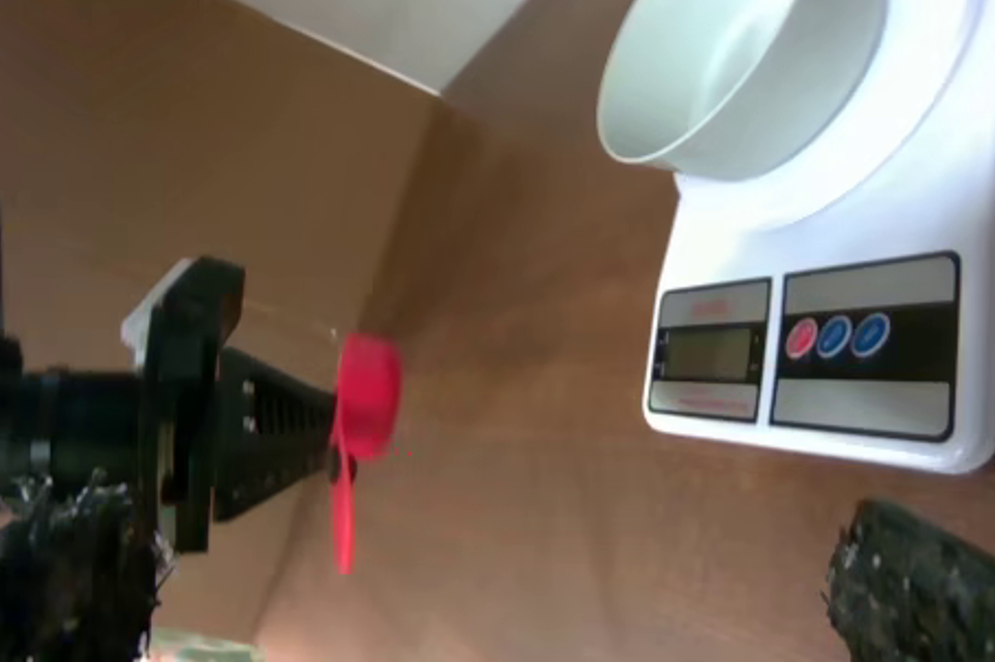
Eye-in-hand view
Suppose you drive the end effector forward by 7 centimetres. Would you still come up short of the scale at (836, 277)? -> Yep.
